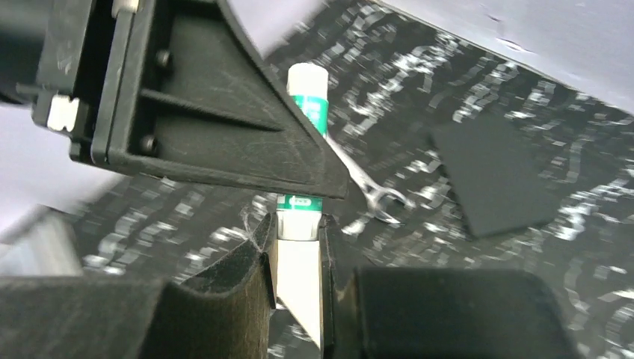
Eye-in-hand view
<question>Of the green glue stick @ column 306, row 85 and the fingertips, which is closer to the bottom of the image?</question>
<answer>the fingertips</answer>
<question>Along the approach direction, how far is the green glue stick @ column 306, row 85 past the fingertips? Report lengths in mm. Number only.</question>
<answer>40</answer>
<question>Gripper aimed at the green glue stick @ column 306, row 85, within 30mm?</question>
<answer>no</answer>
